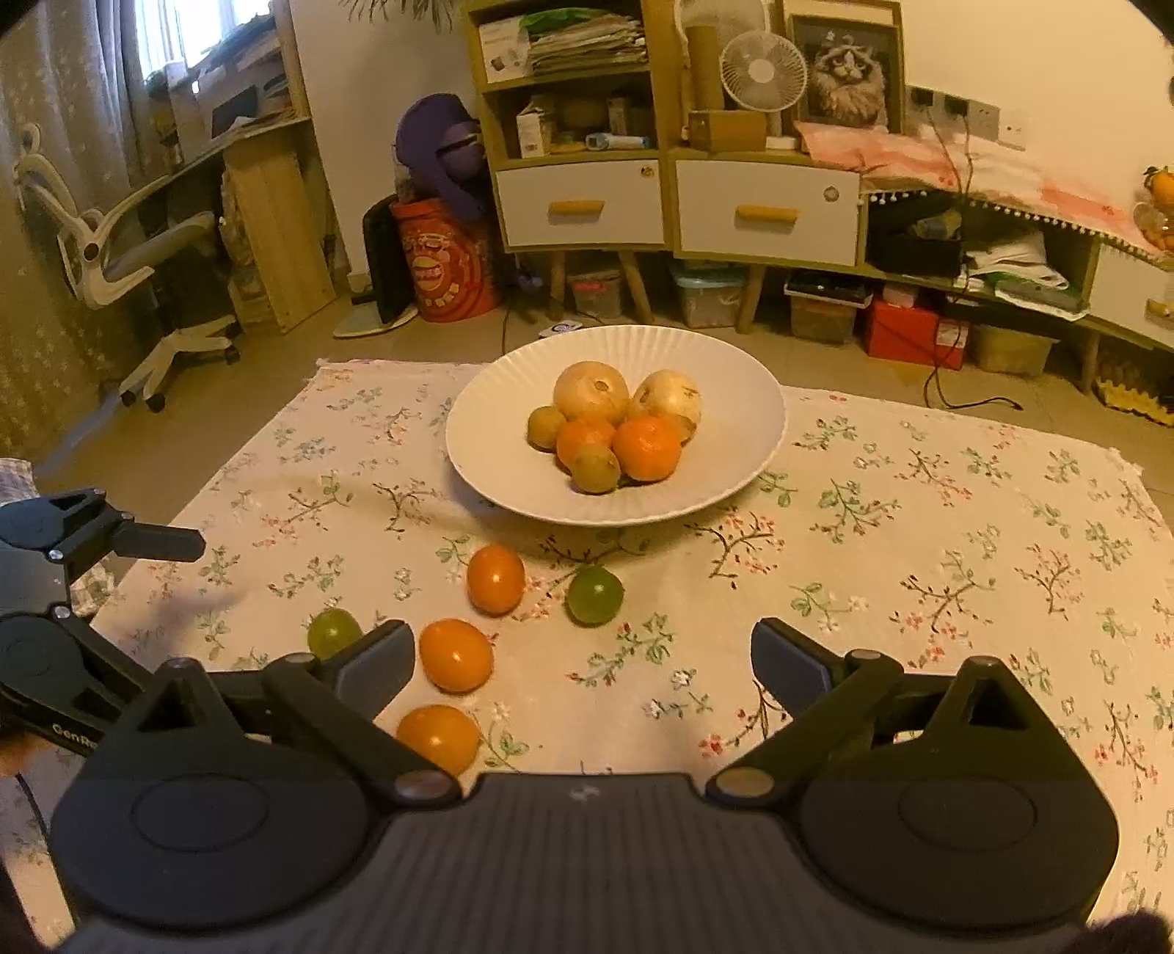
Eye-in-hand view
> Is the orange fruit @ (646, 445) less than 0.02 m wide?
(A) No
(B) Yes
(A) No
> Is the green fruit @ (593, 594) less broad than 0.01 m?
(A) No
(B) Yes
(A) No
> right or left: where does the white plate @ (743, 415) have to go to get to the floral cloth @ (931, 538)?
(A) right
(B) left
(A) right
